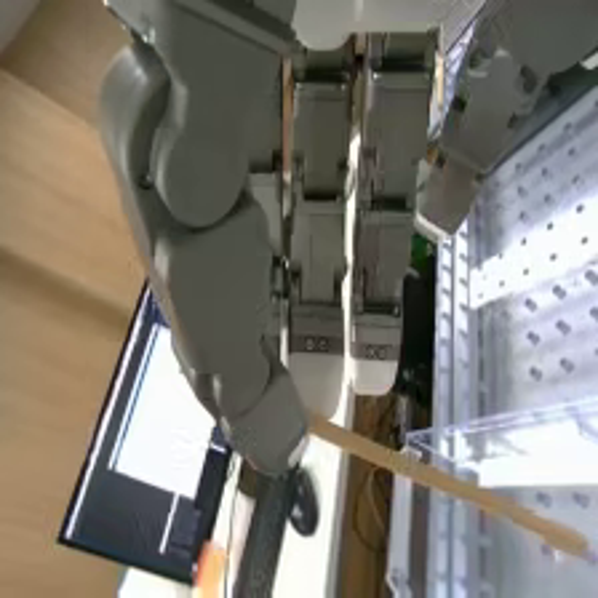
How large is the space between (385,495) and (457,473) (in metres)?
1.329

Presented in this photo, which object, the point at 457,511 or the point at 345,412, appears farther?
the point at 345,412

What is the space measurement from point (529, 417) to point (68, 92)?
122.31 inches

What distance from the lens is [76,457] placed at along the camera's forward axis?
217.0 cm

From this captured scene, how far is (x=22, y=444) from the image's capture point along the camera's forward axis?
2.076m

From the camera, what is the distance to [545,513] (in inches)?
10.41

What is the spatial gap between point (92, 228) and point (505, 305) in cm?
256.7

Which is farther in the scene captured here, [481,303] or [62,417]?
[62,417]

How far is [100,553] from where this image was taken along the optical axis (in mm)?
810

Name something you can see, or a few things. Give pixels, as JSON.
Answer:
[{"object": "chopstick", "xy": [455, 484]}]

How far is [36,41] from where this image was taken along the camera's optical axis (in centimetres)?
250.7

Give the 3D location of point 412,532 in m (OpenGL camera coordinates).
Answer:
(0.093, -0.150, -0.307)

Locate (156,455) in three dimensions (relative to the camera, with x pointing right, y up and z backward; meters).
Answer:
(-0.356, -0.287, -0.883)

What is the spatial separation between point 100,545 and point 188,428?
0.855 ft

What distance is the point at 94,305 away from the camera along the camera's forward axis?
2.367m

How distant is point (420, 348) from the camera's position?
105.0cm

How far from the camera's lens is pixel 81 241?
231.5cm

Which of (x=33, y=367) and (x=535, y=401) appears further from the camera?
(x=33, y=367)
